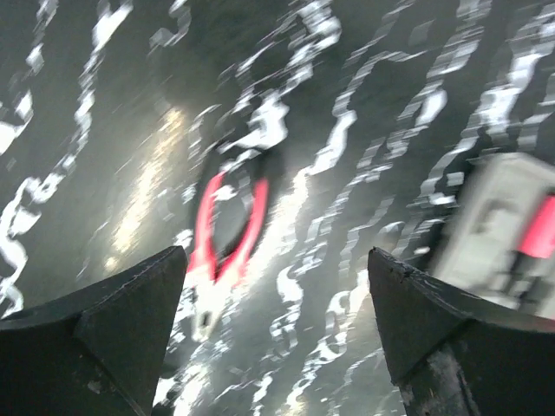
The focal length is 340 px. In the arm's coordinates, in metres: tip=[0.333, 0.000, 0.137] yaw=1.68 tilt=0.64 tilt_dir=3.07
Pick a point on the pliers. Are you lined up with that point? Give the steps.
Pliers: at (212, 277)
Going straight down, the gripper lands at: (257, 203)
Error right in the image ≈ -0.035 m
Error up in the image ≈ -0.060 m
Image right, in the arm's axes = (cos(yaw), sin(yaw)) = (cos(1.68), sin(1.68)) = (-0.109, 0.994)
Image up, in the arm's axes = (-sin(yaw), cos(yaw)) = (-0.994, -0.109)
Move = error right × image right + error up × image up = -0.035 × (-0.109, 0.994) + (-0.060) × (-0.994, -0.109) = (0.063, -0.028) m
New position = tip + move = (0.333, 0.000) + (0.063, -0.028) = (0.396, -0.028) m
Distance to move = √(0.063² + (-0.028)²) = 0.069 m
Lined up (within 0.02 m)? 0.069 ≥ 0.02, so no
